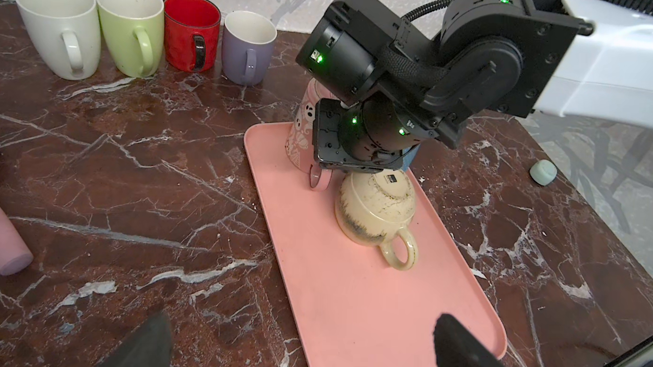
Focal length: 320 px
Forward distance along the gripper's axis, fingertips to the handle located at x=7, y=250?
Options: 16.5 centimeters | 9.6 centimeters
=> 16.5 centimeters
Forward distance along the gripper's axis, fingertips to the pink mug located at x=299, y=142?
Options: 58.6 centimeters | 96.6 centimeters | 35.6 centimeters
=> 35.6 centimeters
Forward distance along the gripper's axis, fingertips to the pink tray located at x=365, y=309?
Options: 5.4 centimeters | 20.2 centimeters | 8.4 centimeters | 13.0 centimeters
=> 20.2 centimeters
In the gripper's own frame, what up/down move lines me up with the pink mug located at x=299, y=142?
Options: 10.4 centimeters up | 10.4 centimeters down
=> 10.4 centimeters down
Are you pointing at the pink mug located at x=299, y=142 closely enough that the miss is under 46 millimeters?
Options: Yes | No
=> No
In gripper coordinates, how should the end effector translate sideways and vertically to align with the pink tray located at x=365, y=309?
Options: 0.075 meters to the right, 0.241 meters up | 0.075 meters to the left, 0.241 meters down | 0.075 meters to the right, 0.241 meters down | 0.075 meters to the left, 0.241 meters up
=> 0.075 meters to the right, 0.241 meters down
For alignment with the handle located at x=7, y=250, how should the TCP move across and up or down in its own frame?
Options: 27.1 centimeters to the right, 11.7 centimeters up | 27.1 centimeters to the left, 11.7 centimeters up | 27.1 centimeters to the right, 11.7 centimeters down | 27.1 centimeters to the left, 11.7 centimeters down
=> 27.1 centimeters to the left, 11.7 centimeters down
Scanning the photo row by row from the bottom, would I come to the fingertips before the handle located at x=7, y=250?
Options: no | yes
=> yes
